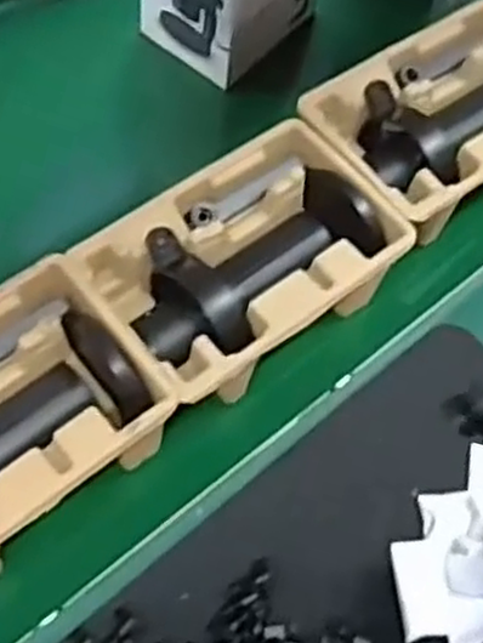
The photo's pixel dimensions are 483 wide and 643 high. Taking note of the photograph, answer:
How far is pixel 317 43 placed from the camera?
1.00 m

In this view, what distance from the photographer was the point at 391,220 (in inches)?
26.02

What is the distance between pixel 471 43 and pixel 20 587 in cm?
58.5

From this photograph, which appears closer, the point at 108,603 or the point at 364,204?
the point at 108,603

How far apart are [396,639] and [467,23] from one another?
0.51 meters

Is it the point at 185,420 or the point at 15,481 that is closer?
the point at 15,481

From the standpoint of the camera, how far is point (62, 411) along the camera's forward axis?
1.969ft

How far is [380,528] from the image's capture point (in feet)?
2.13

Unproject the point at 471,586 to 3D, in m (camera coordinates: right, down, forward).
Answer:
(0.155, 0.178, 0.603)

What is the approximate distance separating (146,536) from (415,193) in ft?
1.10

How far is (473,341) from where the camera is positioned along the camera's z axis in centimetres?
70.5

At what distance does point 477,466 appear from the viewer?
676 mm

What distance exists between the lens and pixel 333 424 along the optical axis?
688mm

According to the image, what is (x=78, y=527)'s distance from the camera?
676 mm

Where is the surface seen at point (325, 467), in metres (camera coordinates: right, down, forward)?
(0.064, 0.110, 0.672)

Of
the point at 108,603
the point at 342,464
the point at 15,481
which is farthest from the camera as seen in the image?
the point at 342,464

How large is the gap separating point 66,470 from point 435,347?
316 mm

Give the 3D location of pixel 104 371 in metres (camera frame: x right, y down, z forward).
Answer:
(-0.095, 0.034, 0.613)

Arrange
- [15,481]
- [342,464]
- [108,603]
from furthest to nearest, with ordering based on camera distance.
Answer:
[342,464]
[108,603]
[15,481]

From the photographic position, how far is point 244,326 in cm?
62.9

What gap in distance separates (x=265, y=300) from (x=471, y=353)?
19.0 centimetres

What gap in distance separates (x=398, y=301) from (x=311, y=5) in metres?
0.35
